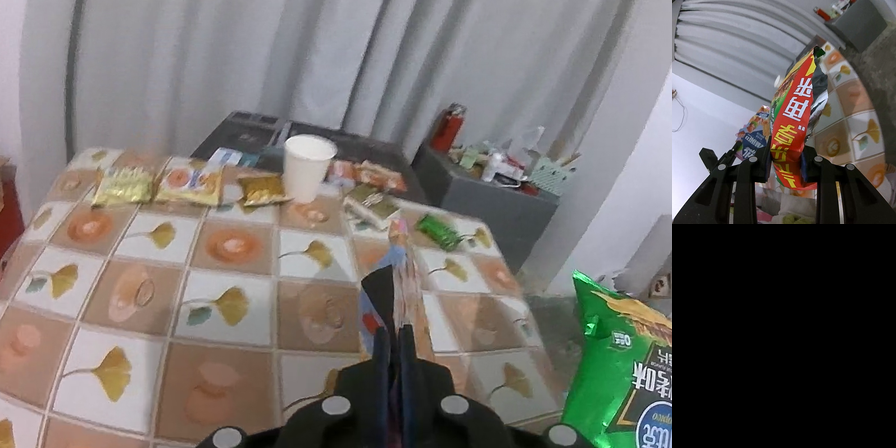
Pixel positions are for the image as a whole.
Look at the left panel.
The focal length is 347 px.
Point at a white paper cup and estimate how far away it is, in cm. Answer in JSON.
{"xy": [306, 166], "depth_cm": 46.1}
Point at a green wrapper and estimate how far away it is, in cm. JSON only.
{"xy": [438, 231], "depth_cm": 54.7}
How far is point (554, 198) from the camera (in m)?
1.312
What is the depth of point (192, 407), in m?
0.225
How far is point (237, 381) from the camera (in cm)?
26.0
